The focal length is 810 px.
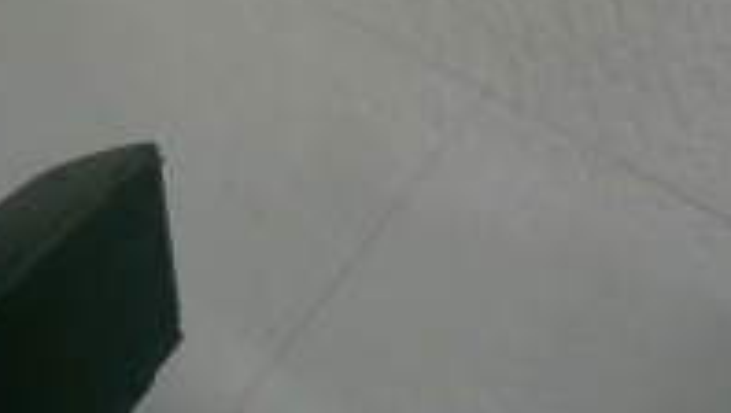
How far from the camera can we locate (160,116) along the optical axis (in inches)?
7.44

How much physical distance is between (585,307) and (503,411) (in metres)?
0.023

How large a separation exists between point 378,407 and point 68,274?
81 millimetres

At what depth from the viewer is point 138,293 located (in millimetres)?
89

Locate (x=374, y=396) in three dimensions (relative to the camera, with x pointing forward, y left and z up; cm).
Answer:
(14.8, -0.2, -3.3)

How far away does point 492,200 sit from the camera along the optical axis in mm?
155

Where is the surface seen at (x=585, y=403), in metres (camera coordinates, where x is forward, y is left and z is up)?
(0.135, -0.037, -0.033)

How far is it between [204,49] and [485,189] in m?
0.079

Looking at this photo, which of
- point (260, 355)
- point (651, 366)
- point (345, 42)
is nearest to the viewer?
point (651, 366)

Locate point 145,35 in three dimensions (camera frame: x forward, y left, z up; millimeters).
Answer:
(201, 52, 42)

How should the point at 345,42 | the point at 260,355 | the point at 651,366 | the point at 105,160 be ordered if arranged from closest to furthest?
the point at 105,160 < the point at 651,366 < the point at 260,355 < the point at 345,42

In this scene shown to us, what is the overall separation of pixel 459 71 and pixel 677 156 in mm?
50

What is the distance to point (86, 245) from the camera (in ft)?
0.261

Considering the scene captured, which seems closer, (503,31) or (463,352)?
(463,352)

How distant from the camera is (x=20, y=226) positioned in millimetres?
77

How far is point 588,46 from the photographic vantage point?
162mm

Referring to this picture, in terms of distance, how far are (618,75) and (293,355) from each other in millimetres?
84

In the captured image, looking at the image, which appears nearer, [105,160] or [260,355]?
[105,160]

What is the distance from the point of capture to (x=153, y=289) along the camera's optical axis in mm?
92

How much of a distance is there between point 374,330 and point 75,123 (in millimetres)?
90

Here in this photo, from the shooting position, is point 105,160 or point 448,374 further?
point 448,374

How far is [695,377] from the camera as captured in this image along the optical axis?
0.131m

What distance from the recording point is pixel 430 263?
0.507 ft
